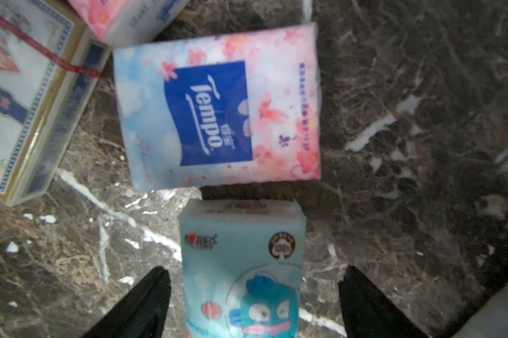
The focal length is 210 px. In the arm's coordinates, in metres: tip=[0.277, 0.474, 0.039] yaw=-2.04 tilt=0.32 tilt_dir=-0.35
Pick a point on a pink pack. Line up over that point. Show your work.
Pink pack: pixel (217, 104)
Where the gripper would land: (253, 274)
Error right in the picture ≈ -0.012 m
Error up in the picture ≈ 0.069 m
Picture right, in the arm's axes = (cos(yaw), sin(yaw)) = (cos(-2.04), sin(-2.04)) = (-0.452, -0.892)
Picture up, in the arm's axes = (-sin(yaw), cos(yaw)) = (0.892, -0.452)
Move = error right × picture right + error up × picture up = -0.012 × (-0.452, -0.892) + 0.069 × (0.892, -0.452) = (0.067, -0.020) m
New position = tip + move = (0.277, 0.474) + (0.067, -0.020) = (0.344, 0.454) m
Distance to move = √(0.067² + (-0.020)²) = 0.070 m
Lined up to begin with (within 0.02 m)? 0.070 ≥ 0.02, so no
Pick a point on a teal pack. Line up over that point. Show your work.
Teal pack: pixel (240, 237)
Where the gripper would land: (253, 274)
Error right in the picture ≈ -0.005 m
Error up in the picture ≈ 0.021 m
Picture right, in the arm's axes = (cos(yaw), sin(yaw)) = (cos(-2.04), sin(-2.04)) = (-0.452, -0.892)
Picture up, in the arm's axes = (-sin(yaw), cos(yaw)) = (0.892, -0.452)
Move = error right × picture right + error up × picture up = -0.005 × (-0.452, -0.892) + 0.021 × (0.892, -0.452) = (0.021, -0.005) m
New position = tip + move = (0.277, 0.474) + (0.021, -0.005) = (0.298, 0.469) m
Distance to move = √(0.021² + (-0.005)²) = 0.022 m
Lined up to begin with (within 0.02 m)? 0.022 ≥ 0.02, so no
